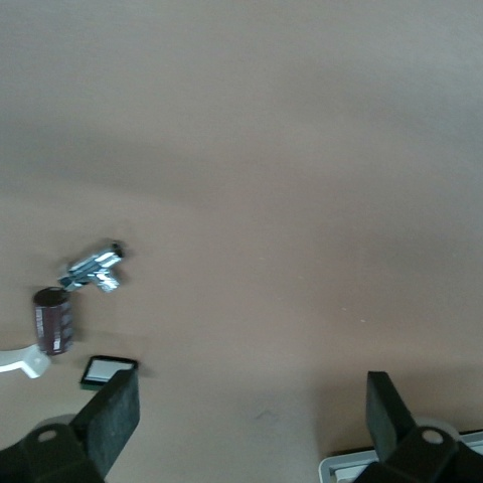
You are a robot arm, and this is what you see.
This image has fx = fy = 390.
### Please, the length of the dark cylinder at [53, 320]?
approximately 6.6 centimetres

